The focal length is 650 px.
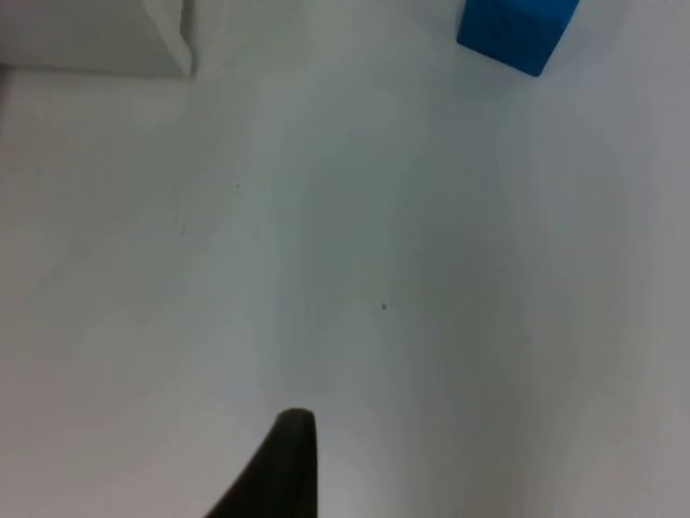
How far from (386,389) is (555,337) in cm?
8.7

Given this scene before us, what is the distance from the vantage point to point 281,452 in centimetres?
9.7

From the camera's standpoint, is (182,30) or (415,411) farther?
(182,30)

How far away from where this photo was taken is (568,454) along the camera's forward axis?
12.39 inches

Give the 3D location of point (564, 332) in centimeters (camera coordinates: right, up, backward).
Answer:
(10.9, -2.7, -32.6)

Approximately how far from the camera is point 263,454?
97 millimetres

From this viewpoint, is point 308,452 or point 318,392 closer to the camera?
point 308,452

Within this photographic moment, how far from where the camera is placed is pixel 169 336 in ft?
1.088

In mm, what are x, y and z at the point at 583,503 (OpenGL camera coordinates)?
(112, -106, -310)

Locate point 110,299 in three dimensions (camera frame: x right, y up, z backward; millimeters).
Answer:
(-119, -11, -336)

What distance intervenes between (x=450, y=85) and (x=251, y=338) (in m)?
0.170

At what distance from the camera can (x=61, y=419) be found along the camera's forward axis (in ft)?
1.067

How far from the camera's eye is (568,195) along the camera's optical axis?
0.339 metres

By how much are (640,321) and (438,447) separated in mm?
118

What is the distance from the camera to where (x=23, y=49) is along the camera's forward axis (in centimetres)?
34.0

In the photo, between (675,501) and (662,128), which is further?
(662,128)

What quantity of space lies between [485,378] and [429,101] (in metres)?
0.148

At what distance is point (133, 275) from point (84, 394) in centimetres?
6.3

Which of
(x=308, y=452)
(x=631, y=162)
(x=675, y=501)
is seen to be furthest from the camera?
(x=631, y=162)

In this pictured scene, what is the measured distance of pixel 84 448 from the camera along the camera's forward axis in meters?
0.322

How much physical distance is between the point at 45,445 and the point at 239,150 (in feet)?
0.578

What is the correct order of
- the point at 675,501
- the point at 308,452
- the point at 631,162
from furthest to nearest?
the point at 631,162, the point at 675,501, the point at 308,452

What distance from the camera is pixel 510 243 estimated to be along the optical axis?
0.335 metres
